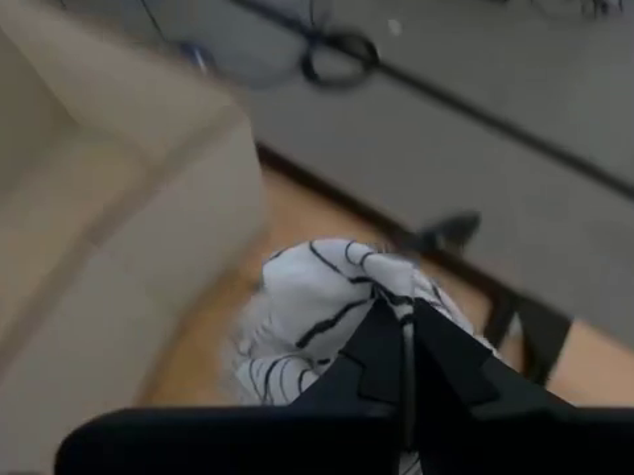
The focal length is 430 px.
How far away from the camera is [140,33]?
1.70 meters

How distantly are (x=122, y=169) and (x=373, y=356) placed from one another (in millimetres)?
510

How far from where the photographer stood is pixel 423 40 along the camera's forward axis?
5.653 ft

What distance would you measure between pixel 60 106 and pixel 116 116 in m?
0.10

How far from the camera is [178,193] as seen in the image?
317 mm

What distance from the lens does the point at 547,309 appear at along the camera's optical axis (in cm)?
44.9

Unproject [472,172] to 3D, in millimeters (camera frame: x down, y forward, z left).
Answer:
(-228, 1451, -544)

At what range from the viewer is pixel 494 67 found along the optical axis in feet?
5.45

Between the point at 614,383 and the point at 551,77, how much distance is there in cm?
159.6

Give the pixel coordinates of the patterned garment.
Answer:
(359, 283)

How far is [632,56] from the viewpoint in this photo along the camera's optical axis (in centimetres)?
169.5

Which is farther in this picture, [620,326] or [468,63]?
[468,63]

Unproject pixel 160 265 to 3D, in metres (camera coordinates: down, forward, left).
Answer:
(0.023, 0.354, 0.123)

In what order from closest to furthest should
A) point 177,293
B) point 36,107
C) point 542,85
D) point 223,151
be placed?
1. point 223,151
2. point 177,293
3. point 36,107
4. point 542,85

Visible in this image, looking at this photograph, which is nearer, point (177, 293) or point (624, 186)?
point (177, 293)

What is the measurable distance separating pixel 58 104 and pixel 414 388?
0.55 meters

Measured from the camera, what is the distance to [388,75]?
1.64 metres

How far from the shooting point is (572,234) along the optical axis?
1.35 m
